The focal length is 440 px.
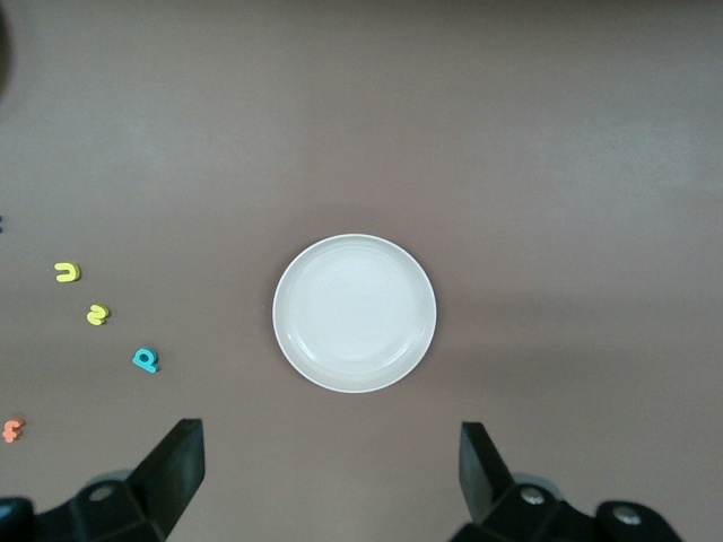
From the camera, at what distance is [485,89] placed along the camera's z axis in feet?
1.692

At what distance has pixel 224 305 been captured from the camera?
549 mm

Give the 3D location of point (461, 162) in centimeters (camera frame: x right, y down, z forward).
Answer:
(11.7, -13.4, 52.8)

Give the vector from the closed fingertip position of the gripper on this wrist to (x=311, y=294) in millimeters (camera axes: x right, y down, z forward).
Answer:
(-55, -33, 379)

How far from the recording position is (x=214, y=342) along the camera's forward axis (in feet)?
1.826

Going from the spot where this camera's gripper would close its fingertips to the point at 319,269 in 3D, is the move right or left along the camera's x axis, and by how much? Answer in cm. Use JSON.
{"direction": "left", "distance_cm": 4.5}

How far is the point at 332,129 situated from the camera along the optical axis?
0.519 m

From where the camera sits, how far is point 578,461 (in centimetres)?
58.9

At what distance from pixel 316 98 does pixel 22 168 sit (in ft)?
1.190

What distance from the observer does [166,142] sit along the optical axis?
1.697ft

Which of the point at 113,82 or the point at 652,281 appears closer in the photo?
the point at 113,82

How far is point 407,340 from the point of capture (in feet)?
1.807

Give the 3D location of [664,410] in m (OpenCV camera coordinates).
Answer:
(0.403, 0.185, 0.581)

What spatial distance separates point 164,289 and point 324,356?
217 millimetres

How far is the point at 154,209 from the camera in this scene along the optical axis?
20.81 inches

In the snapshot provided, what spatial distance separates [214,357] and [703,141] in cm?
66.5

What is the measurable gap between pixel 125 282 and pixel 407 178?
0.371 metres

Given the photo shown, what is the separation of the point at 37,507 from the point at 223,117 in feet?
1.888

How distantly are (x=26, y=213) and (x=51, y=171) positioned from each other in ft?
0.203

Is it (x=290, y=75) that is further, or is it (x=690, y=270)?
(x=690, y=270)

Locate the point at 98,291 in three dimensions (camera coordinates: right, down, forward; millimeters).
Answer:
(-332, 24, 542)

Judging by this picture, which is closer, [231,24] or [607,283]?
[231,24]

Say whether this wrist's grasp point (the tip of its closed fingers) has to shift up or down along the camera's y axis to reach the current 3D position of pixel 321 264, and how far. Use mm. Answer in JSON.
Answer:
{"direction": "up", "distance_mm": 70}

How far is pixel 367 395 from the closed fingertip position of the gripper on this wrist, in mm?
420

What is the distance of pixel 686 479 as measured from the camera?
0.595 m
